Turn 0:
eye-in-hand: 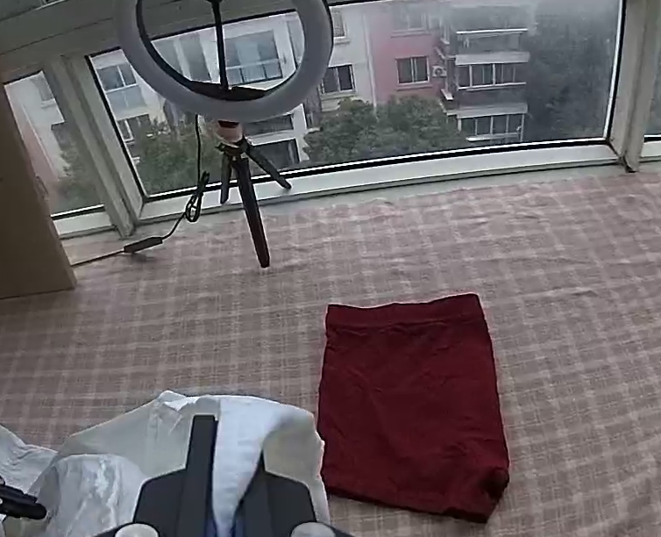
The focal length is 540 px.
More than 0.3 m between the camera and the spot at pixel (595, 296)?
yes
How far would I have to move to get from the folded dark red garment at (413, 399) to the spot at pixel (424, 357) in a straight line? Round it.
My estimate is 0.06 m.
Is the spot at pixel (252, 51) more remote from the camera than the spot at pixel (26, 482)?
yes
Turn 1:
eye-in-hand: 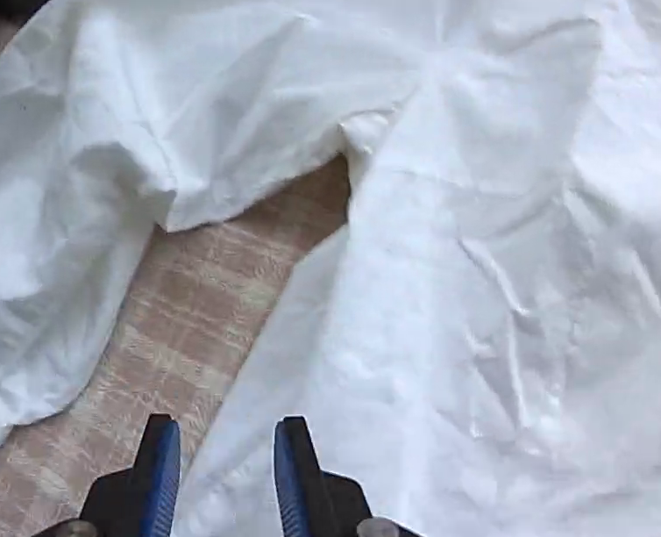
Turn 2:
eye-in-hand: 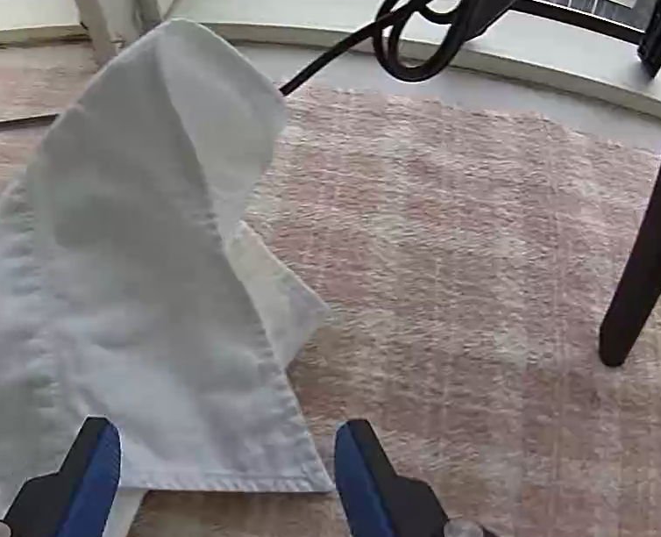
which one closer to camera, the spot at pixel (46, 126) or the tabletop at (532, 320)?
The tabletop at (532, 320) is closest.
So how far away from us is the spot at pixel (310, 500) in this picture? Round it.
0.15 m or so.
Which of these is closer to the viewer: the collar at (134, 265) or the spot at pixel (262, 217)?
Going with the collar at (134, 265).
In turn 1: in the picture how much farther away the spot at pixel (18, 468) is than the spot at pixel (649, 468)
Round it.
0.04 m behind.
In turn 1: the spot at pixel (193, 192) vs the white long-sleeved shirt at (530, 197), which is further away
The spot at pixel (193, 192) is the more distant one.
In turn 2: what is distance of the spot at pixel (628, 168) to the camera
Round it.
I'd estimate 0.22 m.
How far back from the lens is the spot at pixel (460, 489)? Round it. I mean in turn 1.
Its depth is about 0.16 m.
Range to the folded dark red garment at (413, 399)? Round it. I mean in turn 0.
It's roughly 0.60 m from the lens.
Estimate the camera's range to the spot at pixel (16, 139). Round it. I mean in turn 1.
Approximately 0.23 m.
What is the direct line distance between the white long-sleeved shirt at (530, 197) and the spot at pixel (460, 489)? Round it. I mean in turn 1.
Roughly 0.10 m.
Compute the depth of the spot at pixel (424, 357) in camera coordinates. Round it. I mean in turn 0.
Looks like 0.64 m.
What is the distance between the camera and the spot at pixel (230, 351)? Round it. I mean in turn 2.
Somewhere near 0.14 m.
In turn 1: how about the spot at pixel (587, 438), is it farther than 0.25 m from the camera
no
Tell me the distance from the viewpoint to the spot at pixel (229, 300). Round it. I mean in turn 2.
Roughly 0.14 m from the viewpoint.
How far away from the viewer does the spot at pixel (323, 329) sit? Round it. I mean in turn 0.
Approximately 0.71 m.
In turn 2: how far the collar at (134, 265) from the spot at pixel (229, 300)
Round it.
It's about 0.03 m.
